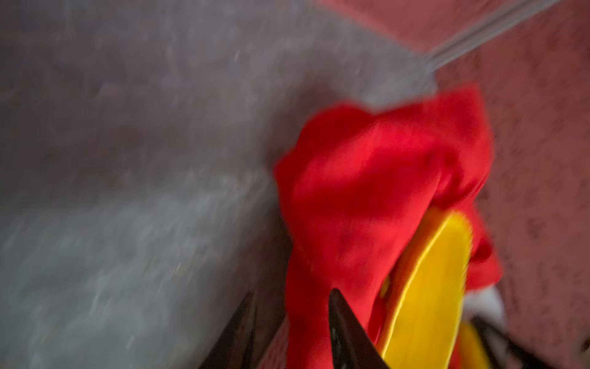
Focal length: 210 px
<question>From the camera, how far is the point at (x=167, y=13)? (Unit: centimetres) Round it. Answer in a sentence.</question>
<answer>The point at (x=167, y=13) sits about 20 centimetres away.</answer>
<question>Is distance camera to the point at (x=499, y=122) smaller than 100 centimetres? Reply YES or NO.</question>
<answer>YES</answer>
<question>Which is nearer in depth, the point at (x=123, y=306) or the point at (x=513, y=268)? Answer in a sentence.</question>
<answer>It looks like the point at (x=123, y=306) is nearer.</answer>
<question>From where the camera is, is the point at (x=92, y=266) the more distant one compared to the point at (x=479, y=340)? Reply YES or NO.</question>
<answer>NO</answer>
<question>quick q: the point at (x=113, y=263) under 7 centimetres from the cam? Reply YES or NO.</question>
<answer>NO</answer>
